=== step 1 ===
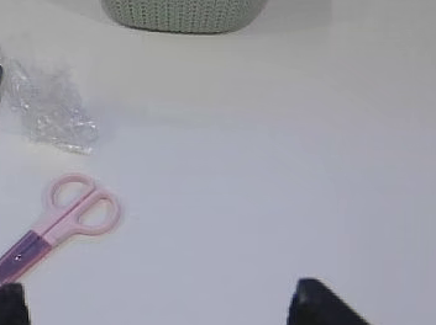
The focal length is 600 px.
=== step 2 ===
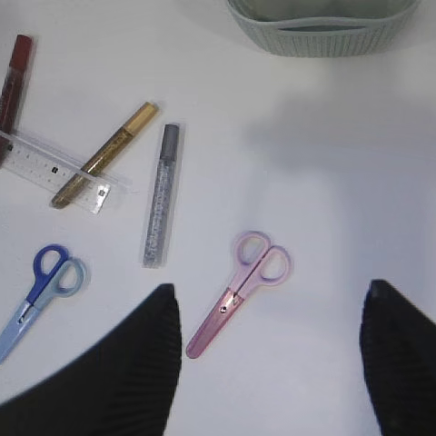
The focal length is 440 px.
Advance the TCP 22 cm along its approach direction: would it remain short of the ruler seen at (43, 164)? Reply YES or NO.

YES

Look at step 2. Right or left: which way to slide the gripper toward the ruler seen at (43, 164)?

left

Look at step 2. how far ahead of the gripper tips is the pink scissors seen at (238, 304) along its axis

21.6 cm

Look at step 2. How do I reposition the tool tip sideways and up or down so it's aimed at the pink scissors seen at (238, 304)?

2.2 cm to the left; 16.9 cm down

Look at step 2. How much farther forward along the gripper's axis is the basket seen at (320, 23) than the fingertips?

24.0 cm

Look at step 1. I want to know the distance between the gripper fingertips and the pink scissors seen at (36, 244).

26.6 cm

